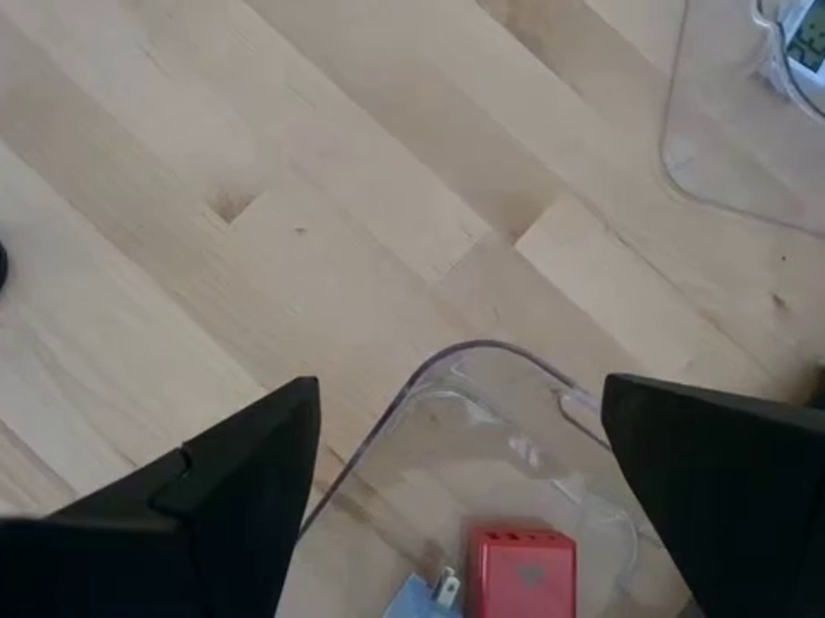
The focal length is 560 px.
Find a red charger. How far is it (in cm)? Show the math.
Pixel: (519, 586)
Edge pixels: (468, 572), (574, 572)
Size in pixels = 574 - 468 = 106 px
True size ~ 4.9 cm
Distance = focal length * true size / size in pixels = 560 * 4.9 / 106 = 25.9 cm
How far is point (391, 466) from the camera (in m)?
0.280
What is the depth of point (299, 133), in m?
0.299
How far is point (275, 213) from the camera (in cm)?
29.1
